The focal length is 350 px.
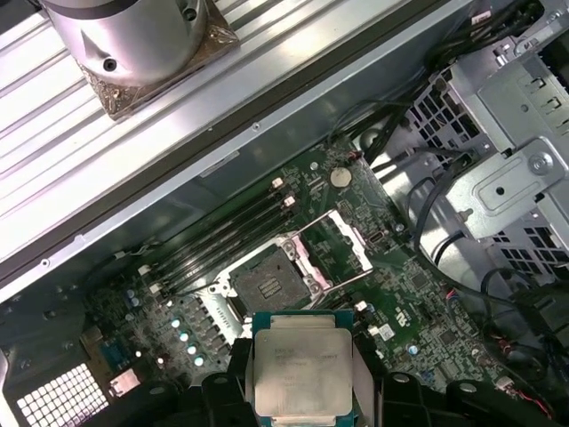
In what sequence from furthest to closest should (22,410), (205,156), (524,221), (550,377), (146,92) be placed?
(146,92)
(550,377)
(524,221)
(22,410)
(205,156)

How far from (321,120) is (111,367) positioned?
0.286 metres

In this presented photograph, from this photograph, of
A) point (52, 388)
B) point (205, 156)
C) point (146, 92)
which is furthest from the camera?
point (146, 92)

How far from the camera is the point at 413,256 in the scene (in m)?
0.334

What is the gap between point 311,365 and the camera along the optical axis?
152 millimetres

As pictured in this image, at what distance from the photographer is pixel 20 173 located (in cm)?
37.1

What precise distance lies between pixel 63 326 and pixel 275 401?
0.649ft

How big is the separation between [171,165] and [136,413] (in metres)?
0.130

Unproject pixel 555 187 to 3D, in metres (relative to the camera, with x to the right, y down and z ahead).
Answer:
(0.200, -0.022, 0.255)

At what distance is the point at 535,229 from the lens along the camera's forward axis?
10.79 inches

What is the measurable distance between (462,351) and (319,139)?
24.0cm

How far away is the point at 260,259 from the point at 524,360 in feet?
0.850

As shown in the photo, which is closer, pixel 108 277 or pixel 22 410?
pixel 22 410

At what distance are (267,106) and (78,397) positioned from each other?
260 millimetres

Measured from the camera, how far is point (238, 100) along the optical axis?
376mm

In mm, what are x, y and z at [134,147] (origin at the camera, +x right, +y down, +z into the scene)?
(-157, -75, 373)

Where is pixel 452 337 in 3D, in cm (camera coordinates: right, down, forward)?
(15.9, 11.2, 32.6)

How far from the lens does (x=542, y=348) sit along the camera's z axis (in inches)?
11.56

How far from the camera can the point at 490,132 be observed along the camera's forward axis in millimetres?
261

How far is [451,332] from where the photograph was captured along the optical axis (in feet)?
1.073

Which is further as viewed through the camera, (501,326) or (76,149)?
(76,149)

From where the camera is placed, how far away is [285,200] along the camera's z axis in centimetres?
32.3
